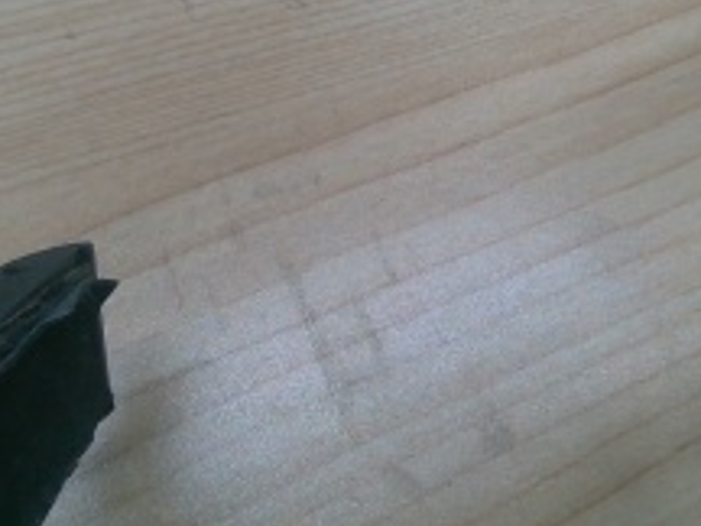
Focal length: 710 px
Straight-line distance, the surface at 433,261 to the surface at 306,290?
About 0.023 metres
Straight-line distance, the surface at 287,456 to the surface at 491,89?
About 0.080 metres
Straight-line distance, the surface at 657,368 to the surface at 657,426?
About 0.010 metres
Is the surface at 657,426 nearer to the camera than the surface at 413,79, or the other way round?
The surface at 657,426
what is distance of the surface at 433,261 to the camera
About 0.125 metres
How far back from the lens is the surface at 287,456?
About 0.111 metres
